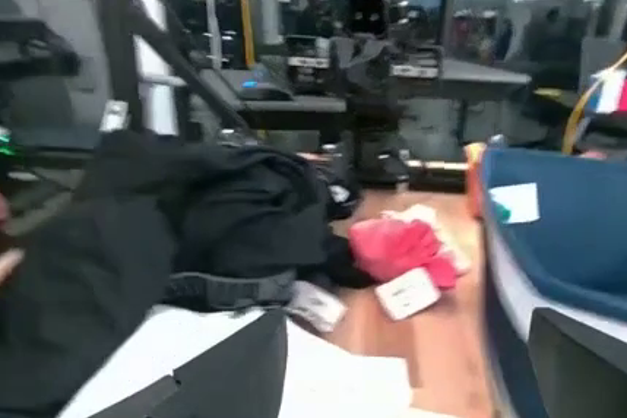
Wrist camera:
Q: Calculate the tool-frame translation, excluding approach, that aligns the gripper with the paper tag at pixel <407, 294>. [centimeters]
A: Right: 2.3 centimeters; down: 13.7 centimeters.
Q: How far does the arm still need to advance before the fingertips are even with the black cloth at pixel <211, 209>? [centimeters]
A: About 21.4 centimeters.
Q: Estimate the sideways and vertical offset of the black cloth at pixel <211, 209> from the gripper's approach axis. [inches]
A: Left: 4.7 inches; down: 1.3 inches.
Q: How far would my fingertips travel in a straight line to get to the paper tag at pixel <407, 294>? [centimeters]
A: About 32.5 centimeters.
